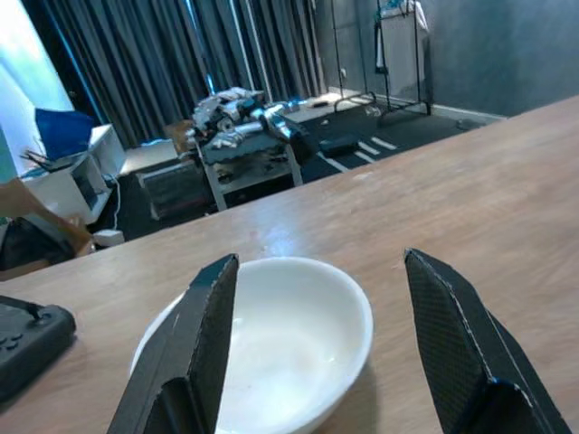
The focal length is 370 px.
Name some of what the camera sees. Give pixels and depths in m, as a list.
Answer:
- white bowl [271, 334]: 0.252 m

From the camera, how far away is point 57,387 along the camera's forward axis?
0.267 meters

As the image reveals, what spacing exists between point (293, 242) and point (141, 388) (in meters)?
0.316

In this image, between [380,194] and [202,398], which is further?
[380,194]

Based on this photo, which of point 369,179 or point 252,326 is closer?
point 252,326

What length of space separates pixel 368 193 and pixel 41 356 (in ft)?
1.174

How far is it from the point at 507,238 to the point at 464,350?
27.5cm

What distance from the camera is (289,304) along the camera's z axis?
0.870 feet

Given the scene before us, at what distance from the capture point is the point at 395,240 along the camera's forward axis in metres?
0.341

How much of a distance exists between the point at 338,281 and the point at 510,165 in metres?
0.315

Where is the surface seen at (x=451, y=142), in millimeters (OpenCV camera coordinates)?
(231, -110, 533)

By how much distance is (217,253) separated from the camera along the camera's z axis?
0.394 meters

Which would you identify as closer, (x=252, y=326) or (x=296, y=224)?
(x=252, y=326)

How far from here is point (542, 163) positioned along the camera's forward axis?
0.414 metres

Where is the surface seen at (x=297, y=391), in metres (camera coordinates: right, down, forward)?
(0.001, 0.100, 0.208)

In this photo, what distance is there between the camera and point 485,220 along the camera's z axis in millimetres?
337

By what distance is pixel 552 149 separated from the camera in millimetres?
442

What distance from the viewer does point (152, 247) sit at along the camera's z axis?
448mm
